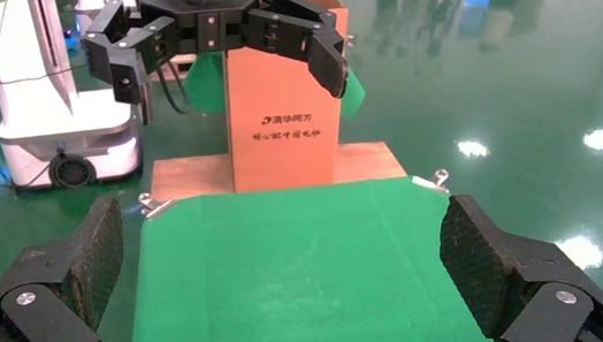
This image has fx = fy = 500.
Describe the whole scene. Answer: A green-covered work surface sits in the foreground, with an upright orange-brown box bearing dark Chinese characters behind it. A black robotic gripper reaches in from the top, and dark gripper fingers show at the lower left and right. Behind them is a shiny green floor with a white wheeled machine on the left.
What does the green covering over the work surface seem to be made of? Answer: It seems to be made of fabric.
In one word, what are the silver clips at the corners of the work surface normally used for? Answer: Fastening
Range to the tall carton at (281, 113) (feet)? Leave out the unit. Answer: 5.7
